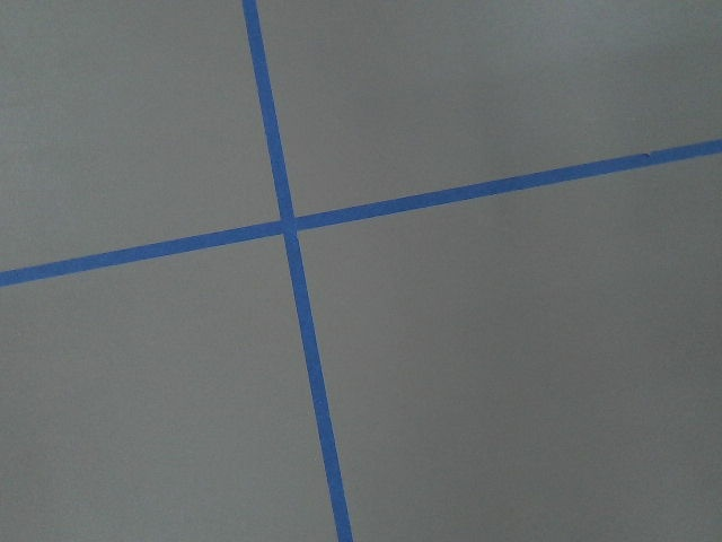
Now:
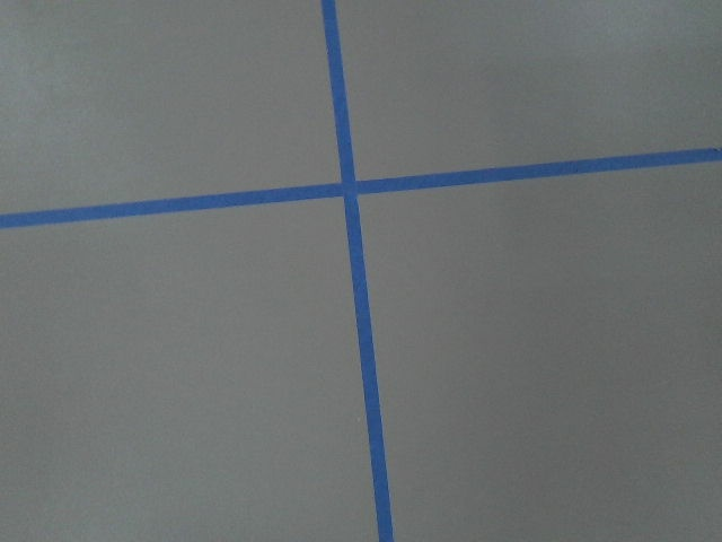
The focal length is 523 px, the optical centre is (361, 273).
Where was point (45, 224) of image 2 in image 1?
out of view
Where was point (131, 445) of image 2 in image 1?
[93, 499]
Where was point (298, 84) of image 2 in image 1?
[229, 126]
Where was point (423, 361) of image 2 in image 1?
[376, 391]
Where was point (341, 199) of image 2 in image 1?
[281, 236]
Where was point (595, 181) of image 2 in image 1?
[530, 196]
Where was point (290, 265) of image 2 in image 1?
[236, 307]
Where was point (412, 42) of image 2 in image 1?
[338, 75]
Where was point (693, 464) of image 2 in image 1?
[651, 469]
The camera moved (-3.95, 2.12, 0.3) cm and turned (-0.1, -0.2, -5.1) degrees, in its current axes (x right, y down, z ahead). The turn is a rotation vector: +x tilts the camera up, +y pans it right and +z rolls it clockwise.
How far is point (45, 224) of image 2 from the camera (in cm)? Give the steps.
Same point in image 1: out of view, so can't triangulate
Depth ~ 37.2 cm
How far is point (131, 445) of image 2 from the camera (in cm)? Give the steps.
Same point in image 1: (93, 499)
Lens distortion: small
Corrected for the turn = (93, 499) rotated by (0.1, 0.2, 5.1) degrees = (77, 473)
Parallax in x = 77 - 131 = -54 px
Pixels from centre = 77 - 361 = -284 px
Depth = (focal length * move right - pixels from centre * move ahead) / parallax = (523 * (-3.95) - (-284) * 0.3) / (-54) = (-2065.85 - (-85.2)) / (-54) = -1980.65 / (-54) = 36.7 cm
